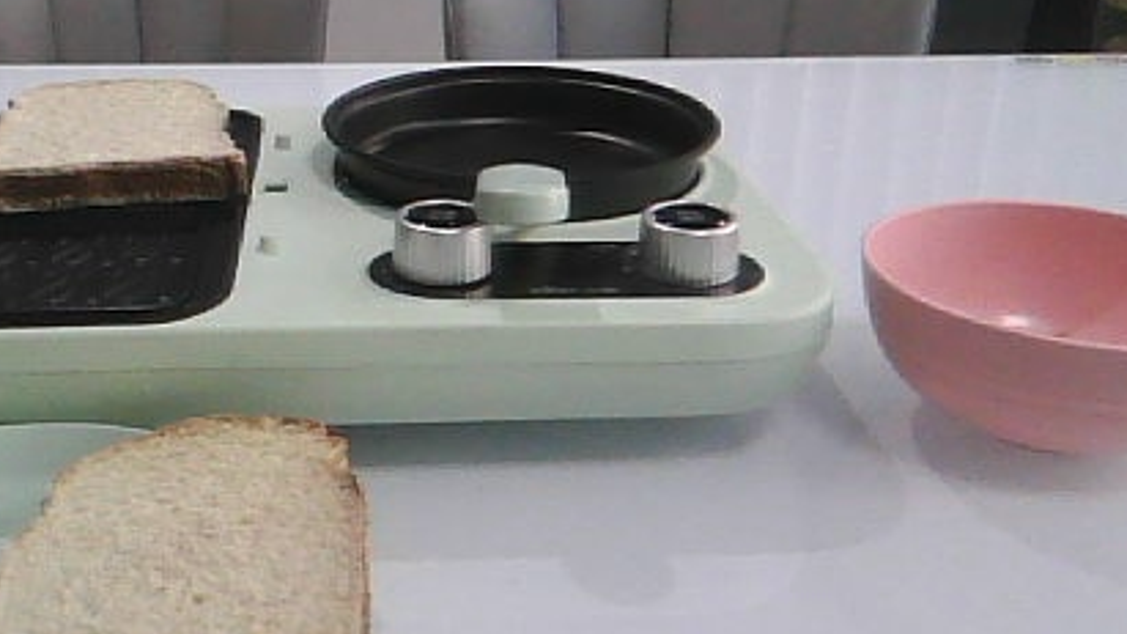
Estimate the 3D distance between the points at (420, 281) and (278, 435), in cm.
7.8
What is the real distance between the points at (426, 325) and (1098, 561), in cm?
21.5
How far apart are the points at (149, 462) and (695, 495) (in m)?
0.178
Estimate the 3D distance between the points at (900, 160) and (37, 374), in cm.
54.4
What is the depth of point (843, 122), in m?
0.842
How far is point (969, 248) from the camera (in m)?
0.526
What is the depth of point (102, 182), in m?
0.522
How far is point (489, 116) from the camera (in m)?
0.642
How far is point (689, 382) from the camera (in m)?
0.432
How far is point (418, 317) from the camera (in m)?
0.434
